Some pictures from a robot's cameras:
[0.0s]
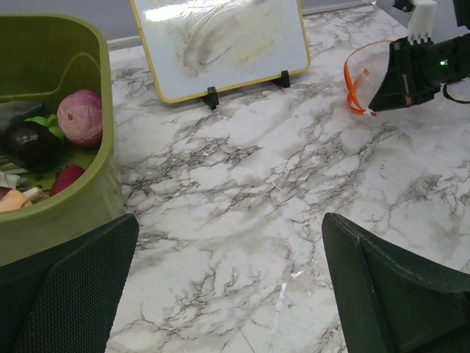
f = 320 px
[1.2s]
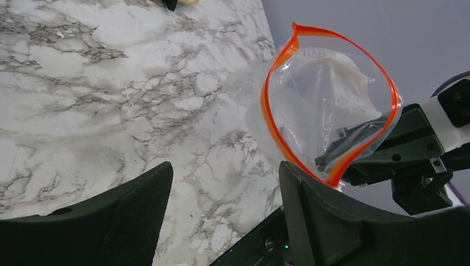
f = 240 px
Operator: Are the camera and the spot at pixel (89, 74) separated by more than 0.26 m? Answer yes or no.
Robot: yes
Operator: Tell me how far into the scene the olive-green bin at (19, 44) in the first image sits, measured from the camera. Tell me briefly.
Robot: Roughly 0.393 m from the viewpoint.
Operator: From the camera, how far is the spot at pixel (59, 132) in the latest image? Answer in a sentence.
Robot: That's 0.292 m.
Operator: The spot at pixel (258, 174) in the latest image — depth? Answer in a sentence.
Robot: I'd say 0.580 m.
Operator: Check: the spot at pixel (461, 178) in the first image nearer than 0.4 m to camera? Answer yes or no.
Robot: no
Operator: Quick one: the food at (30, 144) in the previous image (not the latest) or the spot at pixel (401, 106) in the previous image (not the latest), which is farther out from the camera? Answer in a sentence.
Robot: The spot at pixel (401, 106) in the previous image (not the latest) is farther.
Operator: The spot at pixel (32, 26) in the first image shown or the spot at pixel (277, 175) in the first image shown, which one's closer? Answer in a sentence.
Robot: That would be the spot at pixel (32, 26) in the first image shown.
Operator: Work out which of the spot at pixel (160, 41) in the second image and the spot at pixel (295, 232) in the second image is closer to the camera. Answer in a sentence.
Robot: Pretty sure it's the spot at pixel (295, 232) in the second image.
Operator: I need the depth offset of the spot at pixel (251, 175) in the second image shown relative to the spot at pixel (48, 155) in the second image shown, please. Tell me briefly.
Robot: 0.284 m farther.
